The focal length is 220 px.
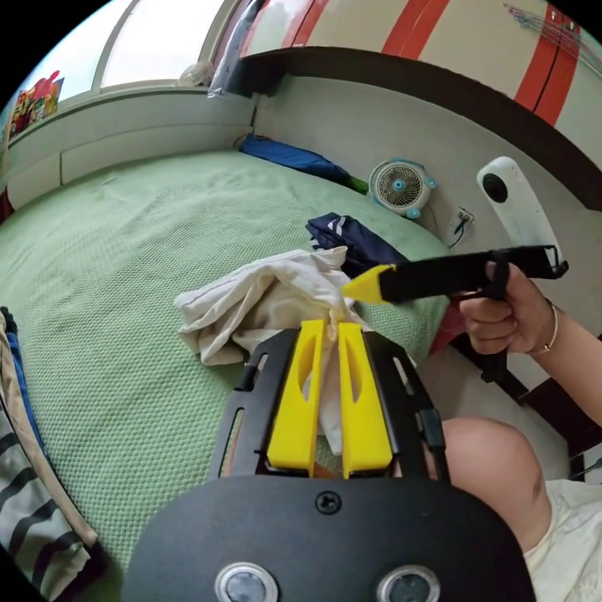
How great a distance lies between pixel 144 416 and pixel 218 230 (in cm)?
44.8

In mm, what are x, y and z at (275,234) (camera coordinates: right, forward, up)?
(-69, 567, 174)

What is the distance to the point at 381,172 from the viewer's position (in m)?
1.05

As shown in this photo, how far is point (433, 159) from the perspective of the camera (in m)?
0.96

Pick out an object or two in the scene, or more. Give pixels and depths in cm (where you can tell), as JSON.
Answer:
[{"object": "green bed", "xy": [125, 219]}, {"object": "white t-shirt", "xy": [259, 306]}, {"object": "small fan", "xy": [400, 186], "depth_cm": 100.8}]

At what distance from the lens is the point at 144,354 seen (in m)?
0.28

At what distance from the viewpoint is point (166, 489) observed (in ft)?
0.55

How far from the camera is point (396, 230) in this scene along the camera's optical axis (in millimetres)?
847

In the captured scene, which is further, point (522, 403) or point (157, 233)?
point (522, 403)

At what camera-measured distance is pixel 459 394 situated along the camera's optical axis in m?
1.03

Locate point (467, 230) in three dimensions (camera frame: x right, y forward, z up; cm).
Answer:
(89.4, 98.4, 43.3)

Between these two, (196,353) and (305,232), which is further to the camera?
(305,232)

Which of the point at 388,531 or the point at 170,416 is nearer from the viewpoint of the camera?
the point at 388,531

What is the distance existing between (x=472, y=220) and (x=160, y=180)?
5.053ft

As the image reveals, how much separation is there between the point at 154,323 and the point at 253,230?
34.3cm

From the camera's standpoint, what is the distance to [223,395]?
27.0cm

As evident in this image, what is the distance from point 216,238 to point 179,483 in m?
0.49

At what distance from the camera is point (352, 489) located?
0.04 m
